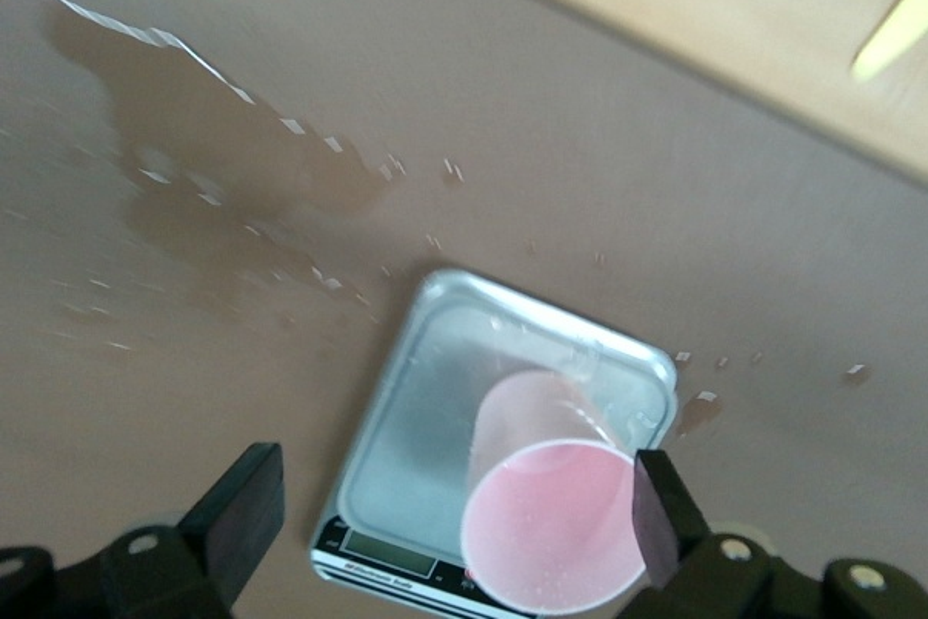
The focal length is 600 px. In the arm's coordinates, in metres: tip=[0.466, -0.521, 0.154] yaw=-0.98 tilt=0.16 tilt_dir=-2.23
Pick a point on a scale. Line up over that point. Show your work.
Scale: pixel (473, 330)
Where the gripper would land: (461, 326)
Error right in the image ≈ 0.005 m
Error up in the image ≈ -0.002 m
Image right, in the arm's axes = (cos(yaw), sin(yaw)) = (cos(-0.98), sin(-0.98)) = (0.557, -0.830)
Image up, in the arm's axes = (-sin(yaw), cos(yaw)) = (0.830, 0.557)
Move = error right · image right + error up · image up = 0.005 · (0.557, -0.830) + (-0.002) · (0.830, 0.557) = (0.001, -0.005) m
New position = tip + move = (0.466, -0.521) + (0.001, -0.005) = (0.467, -0.526) m
Length of the move = √(0.001² + (-0.005)²) = 0.005 m
Already lined up (within 0.02 m)? 0.005 < 0.02, so yes
